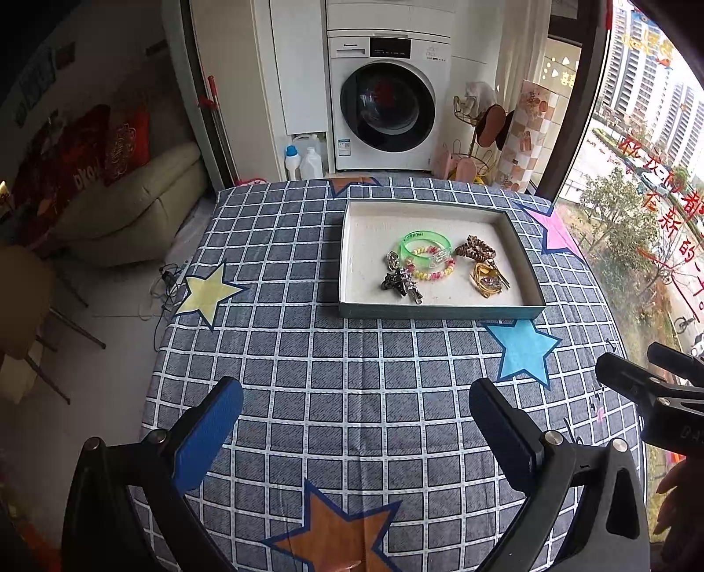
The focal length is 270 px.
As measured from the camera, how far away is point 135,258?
0.990 meters

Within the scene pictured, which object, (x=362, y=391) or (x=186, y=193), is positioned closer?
(x=362, y=391)

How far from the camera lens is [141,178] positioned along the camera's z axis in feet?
2.464

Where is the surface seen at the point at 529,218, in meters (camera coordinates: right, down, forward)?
(0.368, -0.173, 0.467)

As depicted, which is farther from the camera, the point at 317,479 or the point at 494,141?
the point at 494,141

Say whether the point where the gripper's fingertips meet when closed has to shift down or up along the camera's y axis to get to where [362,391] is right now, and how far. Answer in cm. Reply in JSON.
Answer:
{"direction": "down", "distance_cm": 6.8}

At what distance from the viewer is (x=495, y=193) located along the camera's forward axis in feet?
1.654

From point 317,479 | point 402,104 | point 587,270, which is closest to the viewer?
point 317,479

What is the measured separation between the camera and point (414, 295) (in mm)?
358

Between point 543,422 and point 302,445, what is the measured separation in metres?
0.295

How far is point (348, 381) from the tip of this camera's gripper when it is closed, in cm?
18.2

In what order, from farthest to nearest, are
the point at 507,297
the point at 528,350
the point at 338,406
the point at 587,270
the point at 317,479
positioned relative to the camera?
the point at 587,270 > the point at 507,297 > the point at 528,350 > the point at 338,406 > the point at 317,479

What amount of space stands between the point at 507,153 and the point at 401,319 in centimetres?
106.4

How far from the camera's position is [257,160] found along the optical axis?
1082 mm

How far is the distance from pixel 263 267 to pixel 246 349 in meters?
0.135

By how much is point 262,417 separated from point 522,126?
49.09 inches

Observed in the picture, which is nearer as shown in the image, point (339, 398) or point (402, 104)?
point (339, 398)

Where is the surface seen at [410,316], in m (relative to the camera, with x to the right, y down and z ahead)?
(0.070, 0.019, 0.337)

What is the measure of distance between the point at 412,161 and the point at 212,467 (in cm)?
163.2

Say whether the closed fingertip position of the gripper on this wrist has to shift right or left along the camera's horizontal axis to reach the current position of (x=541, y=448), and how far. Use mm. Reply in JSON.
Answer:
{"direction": "right", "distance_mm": 59}

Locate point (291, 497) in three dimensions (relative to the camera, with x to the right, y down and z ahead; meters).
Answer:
(-0.067, 0.209, 0.228)

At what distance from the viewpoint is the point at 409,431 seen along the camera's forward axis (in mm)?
267

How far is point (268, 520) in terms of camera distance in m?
0.210

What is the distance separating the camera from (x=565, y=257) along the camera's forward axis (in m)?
0.410

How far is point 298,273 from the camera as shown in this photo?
1.281ft

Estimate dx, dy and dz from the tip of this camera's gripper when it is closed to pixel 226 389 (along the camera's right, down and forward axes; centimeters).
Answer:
(-5.2, 0.1, -3.4)

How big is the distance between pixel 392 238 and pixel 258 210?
10.39 inches
